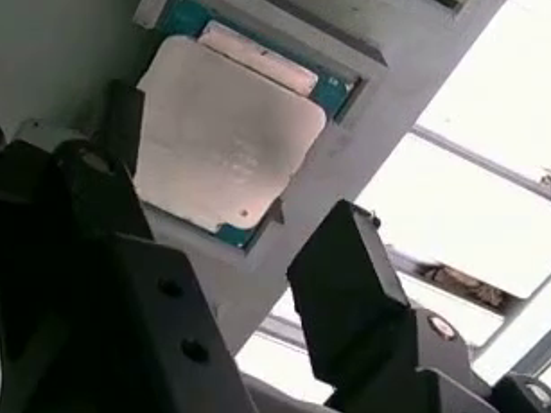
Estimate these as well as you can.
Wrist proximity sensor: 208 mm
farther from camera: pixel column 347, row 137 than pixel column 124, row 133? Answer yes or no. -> yes
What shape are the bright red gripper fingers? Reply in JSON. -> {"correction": "The gripper fingers are black, not bright red.", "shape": "blocky and angular"}
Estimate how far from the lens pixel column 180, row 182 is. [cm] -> The camera is separated from pixel column 180, row 182 by 17.4 cm.
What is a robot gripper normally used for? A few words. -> Grasping and moving objects.
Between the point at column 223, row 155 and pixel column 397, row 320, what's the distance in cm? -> The direct distance between the point at column 223, row 155 and pixel column 397, row 320 works out to 6.4 cm.
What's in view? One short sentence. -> A pale plate with rounded corners over a teal part, a grey frame, bright white panels and dark gripper parts are in view.
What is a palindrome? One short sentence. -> A palindrome is a word or phrase that reads the same forwards and backwards.
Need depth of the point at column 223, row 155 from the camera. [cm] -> The point at column 223, row 155 appears at a camera distance of 17.0 cm.
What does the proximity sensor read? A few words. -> It reads 208 mm.
